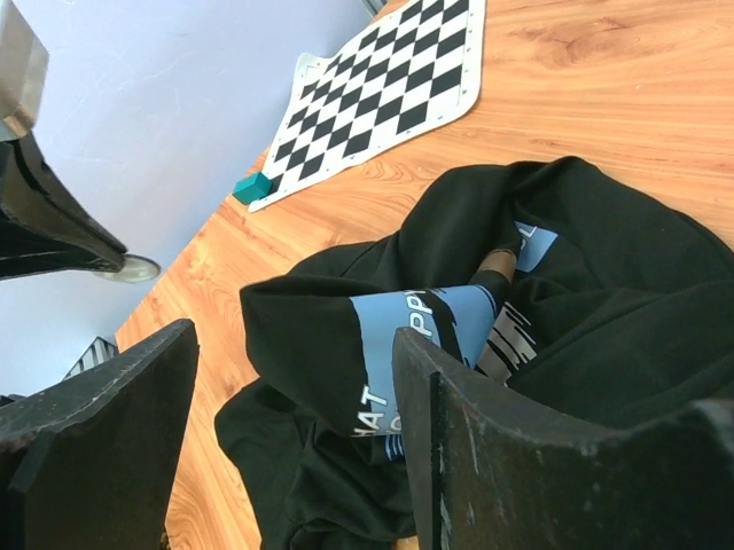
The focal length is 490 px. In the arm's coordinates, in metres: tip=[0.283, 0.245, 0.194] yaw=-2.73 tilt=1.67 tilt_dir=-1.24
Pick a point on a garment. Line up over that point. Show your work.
Garment: at (643, 327)
Spot straight below the gripper: (530, 513)
Error right in the picture: about 0.086 m
Error up in the picture: about 0.047 m
Picture right, in the arm's axes = (cos(yaw), sin(yaw)) = (cos(-2.73), sin(-2.73)) = (-0.916, -0.400)
Picture up, in the arm's axes = (-sin(yaw), cos(yaw)) = (0.400, -0.916)
Move = error right * picture right + error up * picture up = 0.086 * (-0.916, -0.400) + 0.047 * (0.400, -0.916) = (-0.060, -0.077) m
Goal = tip + move = (0.283, 0.245) + (-0.060, -0.077) = (0.223, 0.168) m
Length of the move = sqrt((-0.060)^2 + (-0.077)^2) = 0.098 m
Lined up to begin with (within 0.02 m)? 0.098 >= 0.02, so no
